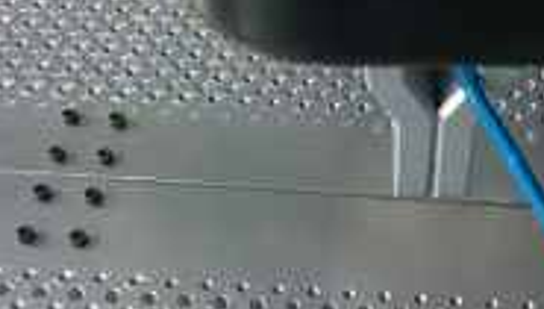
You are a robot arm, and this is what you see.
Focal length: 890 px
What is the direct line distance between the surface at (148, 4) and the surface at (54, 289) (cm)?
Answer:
23.7 cm
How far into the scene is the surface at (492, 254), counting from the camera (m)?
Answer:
0.508 m
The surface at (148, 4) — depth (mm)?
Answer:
660 mm
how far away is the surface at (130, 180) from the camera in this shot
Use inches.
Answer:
22.0 in
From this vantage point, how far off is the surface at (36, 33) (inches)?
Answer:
25.4 in
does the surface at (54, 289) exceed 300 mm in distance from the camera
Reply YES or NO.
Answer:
YES
